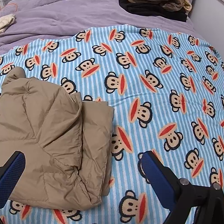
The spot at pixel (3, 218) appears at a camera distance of 185 millimeters.
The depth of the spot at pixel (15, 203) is 218 millimeters.
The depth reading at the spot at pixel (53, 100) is 268 millimeters.
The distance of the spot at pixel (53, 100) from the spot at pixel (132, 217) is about 315 millimeters.
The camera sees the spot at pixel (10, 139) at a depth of 233 millimeters.
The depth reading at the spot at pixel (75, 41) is 493 millimeters.
